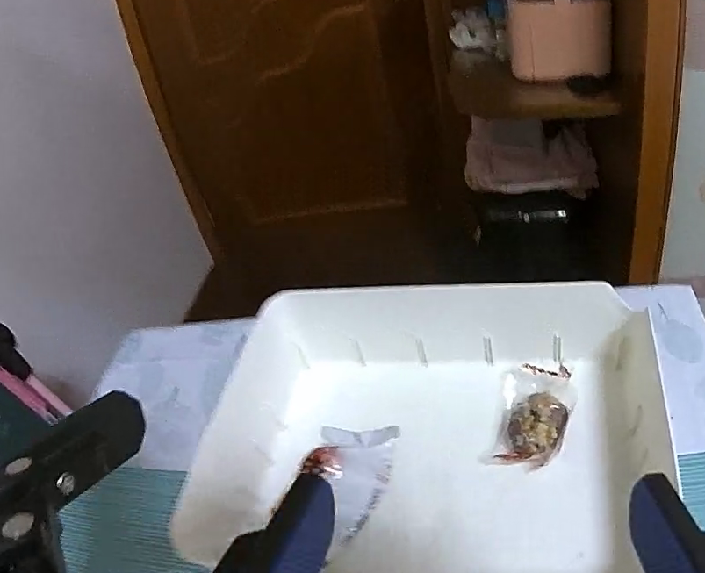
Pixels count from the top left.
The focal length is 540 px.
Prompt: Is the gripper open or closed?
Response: Wide open

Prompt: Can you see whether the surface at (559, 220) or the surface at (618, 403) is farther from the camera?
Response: The surface at (559, 220).

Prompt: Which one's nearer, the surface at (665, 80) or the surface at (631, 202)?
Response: The surface at (665, 80).

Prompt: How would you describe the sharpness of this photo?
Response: The photo is rather soft and slightly blurry, with little fine detail.

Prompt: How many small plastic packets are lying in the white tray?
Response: There are two packets in the tray.

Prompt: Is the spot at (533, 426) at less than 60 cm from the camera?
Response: Yes.

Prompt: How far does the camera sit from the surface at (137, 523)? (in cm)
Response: 42.9 cm.

